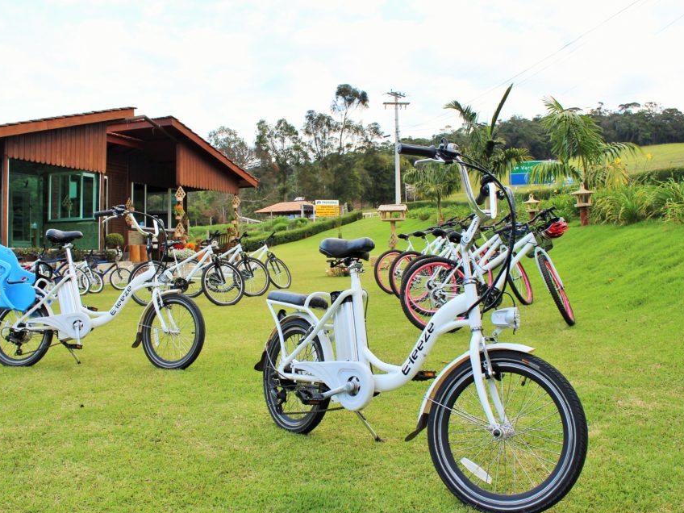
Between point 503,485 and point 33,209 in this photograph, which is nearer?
point 503,485

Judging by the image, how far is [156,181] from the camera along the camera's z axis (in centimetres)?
1896

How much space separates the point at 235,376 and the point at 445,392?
235 cm

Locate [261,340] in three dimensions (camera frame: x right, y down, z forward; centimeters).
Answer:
(-84, 88, 576)

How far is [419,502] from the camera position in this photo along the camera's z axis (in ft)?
7.47

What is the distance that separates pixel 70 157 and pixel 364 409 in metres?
12.2

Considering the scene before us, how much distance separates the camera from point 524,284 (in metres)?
6.33

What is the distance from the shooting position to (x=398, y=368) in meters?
2.64

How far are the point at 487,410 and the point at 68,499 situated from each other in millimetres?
1785

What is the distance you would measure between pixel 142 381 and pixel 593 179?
1153cm

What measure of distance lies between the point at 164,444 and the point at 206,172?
1487cm

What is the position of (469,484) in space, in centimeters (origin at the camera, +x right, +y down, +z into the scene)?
(51, 92, 226)

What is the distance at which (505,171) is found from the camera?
1568 centimetres

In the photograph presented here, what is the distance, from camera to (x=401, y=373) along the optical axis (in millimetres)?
2593

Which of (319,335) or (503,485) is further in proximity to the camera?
(319,335)

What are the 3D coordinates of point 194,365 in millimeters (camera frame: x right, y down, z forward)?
(-1243, 921, 4628)

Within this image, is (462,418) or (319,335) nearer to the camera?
(462,418)

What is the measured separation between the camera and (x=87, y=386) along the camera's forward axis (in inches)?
160

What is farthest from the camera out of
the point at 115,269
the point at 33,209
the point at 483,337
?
the point at 33,209

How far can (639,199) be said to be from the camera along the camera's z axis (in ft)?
29.7

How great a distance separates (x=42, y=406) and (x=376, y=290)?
21.5 ft

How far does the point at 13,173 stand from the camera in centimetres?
1402

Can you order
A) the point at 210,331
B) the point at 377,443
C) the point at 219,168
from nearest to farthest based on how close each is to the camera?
the point at 377,443 < the point at 210,331 < the point at 219,168
